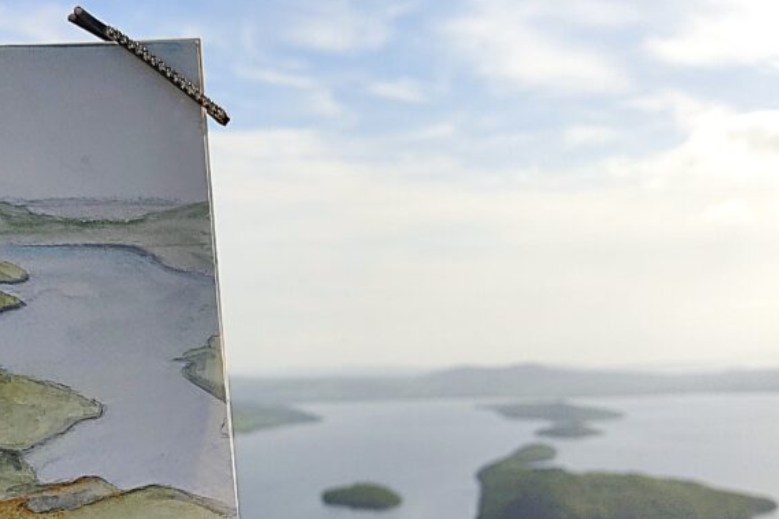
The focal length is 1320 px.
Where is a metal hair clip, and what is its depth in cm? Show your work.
Location: (148, 60)
Endpoints: (75, 10), (230, 118)
Span in the image = √((230 - 75)² + (118 - 10)²) = 189 px
Real span ≈ 4.8 cm
Distance = focal length · real span / span in the image = 1320 · 4.8 / 189 = 33.5 cm
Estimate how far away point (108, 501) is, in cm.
32.9
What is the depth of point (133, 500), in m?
0.330
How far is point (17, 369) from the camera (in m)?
0.331
